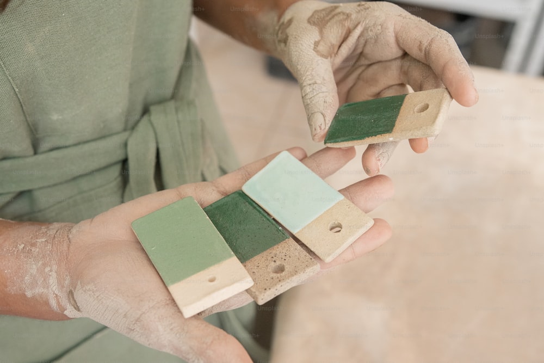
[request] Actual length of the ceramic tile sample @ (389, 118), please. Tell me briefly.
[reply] 7.6cm or so.
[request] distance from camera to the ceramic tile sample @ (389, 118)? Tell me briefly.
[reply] About 41.1cm.
